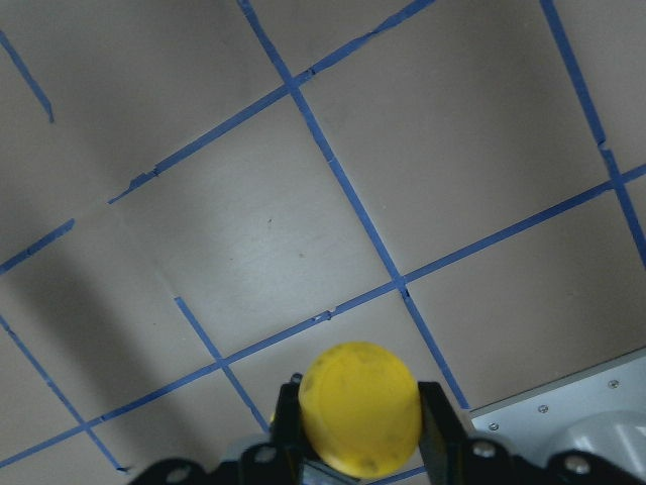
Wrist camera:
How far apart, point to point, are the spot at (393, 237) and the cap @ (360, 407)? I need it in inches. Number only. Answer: 15.1
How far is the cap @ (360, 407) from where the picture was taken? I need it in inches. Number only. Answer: 5.4
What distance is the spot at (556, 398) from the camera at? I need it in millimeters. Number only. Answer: 545
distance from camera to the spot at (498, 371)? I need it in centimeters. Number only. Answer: 54.9
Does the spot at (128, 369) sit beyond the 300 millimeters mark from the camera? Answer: Yes.
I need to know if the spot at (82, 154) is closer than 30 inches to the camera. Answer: Yes.
